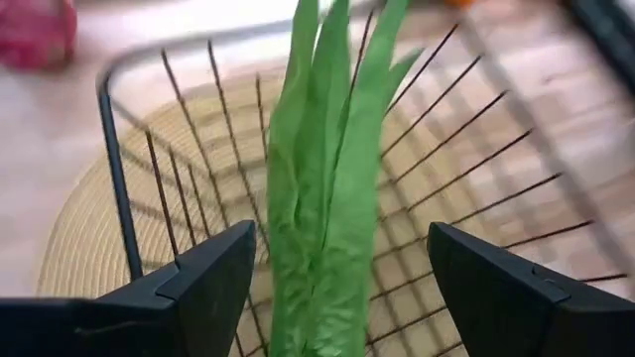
Is the basket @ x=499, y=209 within a radius of 40cm around the gripper fingertips? Reply YES or NO.
=> YES.
